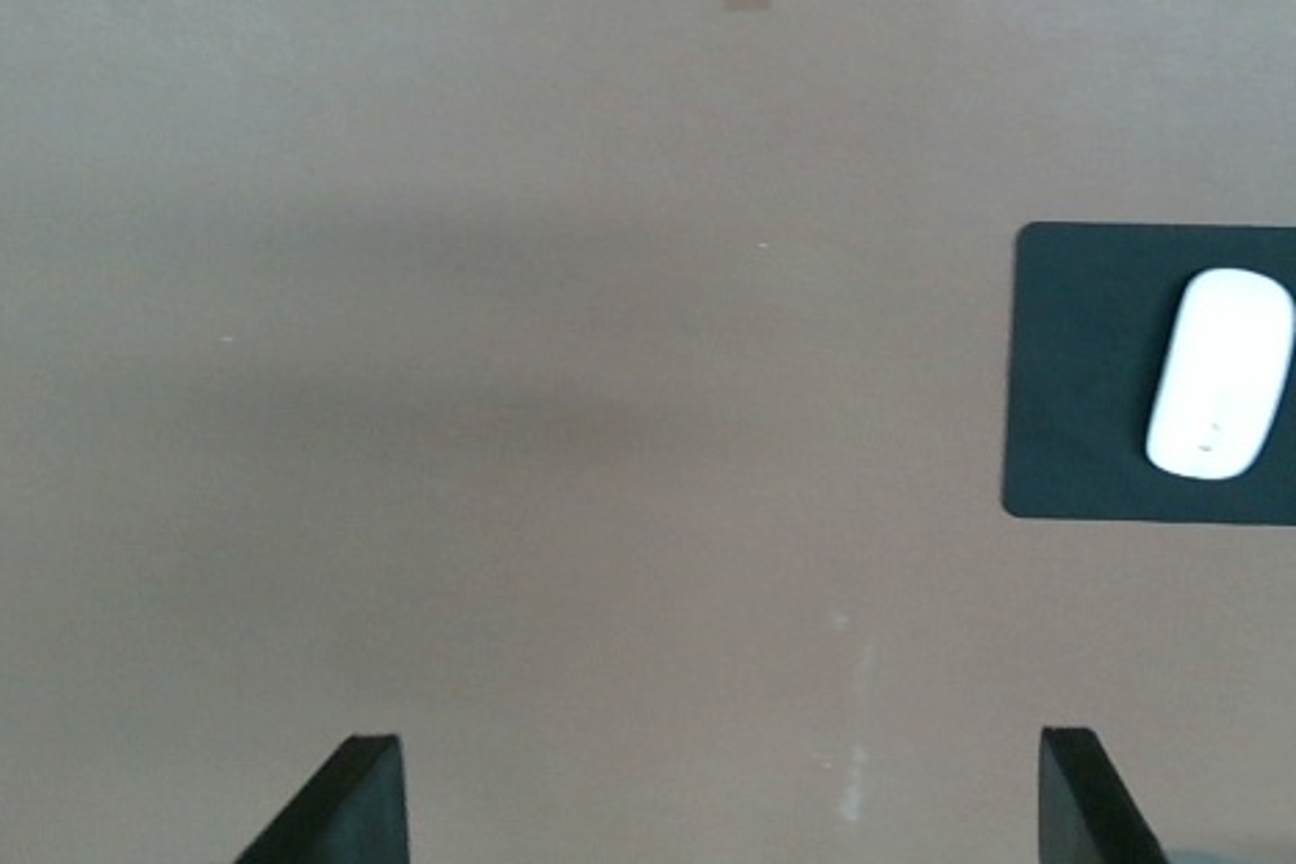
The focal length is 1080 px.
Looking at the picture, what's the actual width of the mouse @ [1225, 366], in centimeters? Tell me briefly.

Side to side, the width of the mouse @ [1225, 366] is about 6 cm.

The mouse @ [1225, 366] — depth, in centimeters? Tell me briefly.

The estimated depth of the mouse @ [1225, 366] from the camera is 55 cm.

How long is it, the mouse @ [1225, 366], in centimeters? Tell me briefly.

The maximum extent of the mouse @ [1225, 366] is roughly 11 cm.

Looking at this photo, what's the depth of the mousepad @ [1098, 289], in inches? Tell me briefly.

The range from the camera to the mousepad @ [1098, 289] is 22 in.

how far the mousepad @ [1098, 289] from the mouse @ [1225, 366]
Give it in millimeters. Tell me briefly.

As the crow flies, the mousepad @ [1098, 289] to the mouse @ [1225, 366] is 75 mm.

